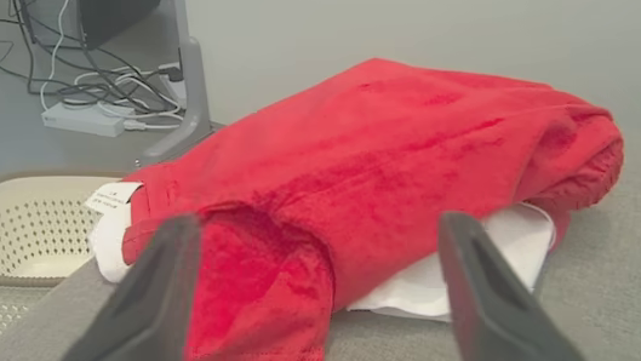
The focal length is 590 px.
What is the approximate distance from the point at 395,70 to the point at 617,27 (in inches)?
18.64

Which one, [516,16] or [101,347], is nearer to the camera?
[101,347]

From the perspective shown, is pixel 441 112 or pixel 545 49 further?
pixel 545 49

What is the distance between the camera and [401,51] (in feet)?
2.842

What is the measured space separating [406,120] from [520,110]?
0.182ft

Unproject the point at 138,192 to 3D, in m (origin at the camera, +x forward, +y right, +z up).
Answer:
(0.351, -0.107, -0.007)

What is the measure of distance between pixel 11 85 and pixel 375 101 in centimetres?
146.9

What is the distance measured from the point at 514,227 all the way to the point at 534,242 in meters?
0.012

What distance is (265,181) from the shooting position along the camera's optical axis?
289 millimetres

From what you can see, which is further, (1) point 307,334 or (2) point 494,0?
(2) point 494,0

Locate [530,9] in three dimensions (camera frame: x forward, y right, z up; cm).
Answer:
(74.8, 26.6, 21.7)

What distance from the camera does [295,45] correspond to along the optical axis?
0.964m

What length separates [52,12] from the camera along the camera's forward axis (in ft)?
5.501

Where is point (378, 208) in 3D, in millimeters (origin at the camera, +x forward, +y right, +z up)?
(268, 26, -13)

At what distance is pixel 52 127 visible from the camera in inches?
51.98

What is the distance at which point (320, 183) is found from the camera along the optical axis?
0.279 meters

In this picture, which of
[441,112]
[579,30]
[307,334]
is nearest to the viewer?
[307,334]

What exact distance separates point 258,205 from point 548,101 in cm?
16.8

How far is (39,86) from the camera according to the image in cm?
150.0

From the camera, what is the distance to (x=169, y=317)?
8.2 cm

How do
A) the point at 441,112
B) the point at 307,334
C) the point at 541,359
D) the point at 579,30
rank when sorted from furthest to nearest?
the point at 579,30, the point at 441,112, the point at 307,334, the point at 541,359

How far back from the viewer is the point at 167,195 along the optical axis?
1.088ft
